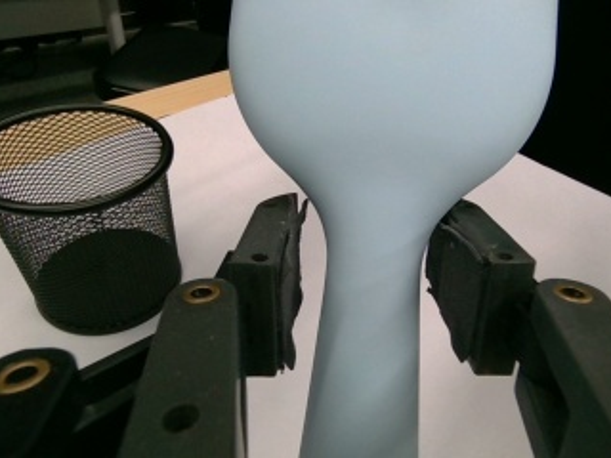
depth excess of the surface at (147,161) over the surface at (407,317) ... 0.16 metres
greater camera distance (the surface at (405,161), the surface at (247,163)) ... The surface at (247,163)
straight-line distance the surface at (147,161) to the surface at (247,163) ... 0.15 metres
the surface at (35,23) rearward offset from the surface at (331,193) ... 1.38 metres
